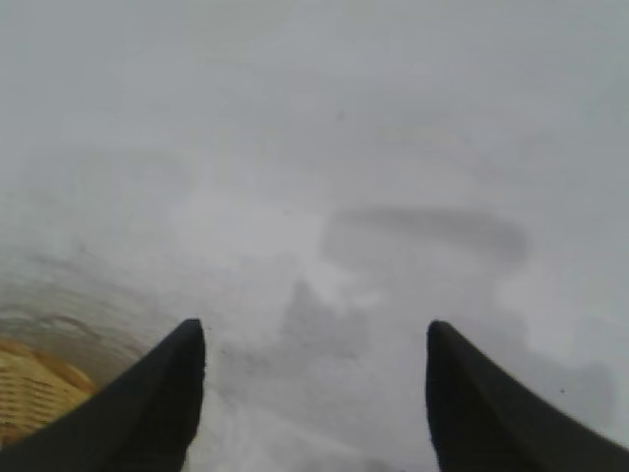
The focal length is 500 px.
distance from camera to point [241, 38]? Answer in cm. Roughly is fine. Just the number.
26
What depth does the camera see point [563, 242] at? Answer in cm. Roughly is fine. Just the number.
21
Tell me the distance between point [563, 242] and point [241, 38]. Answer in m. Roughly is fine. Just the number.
0.18
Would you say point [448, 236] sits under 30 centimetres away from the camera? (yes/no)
Yes
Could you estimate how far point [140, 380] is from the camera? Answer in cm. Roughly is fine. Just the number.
9
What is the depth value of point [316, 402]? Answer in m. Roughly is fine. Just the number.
0.23
